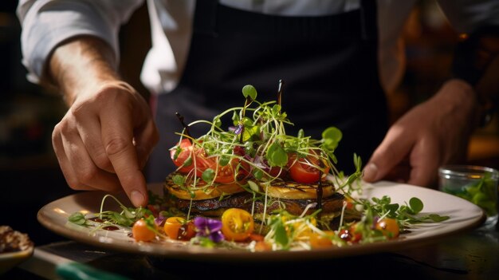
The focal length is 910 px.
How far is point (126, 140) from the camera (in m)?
0.69
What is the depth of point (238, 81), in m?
0.96
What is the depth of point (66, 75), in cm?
84.7
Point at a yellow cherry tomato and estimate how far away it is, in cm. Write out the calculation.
Position in the image: (237, 224)
Edges: (224, 211), (249, 236)
Span in pixels = sqrt((249 - 224)**2 + (236 - 211)**2) = 35 px
Physical span ~ 2.5 cm
Distance from the camera = focal length * physical span / span in pixels = 910 * 2.5 / 35 = 65.0 cm
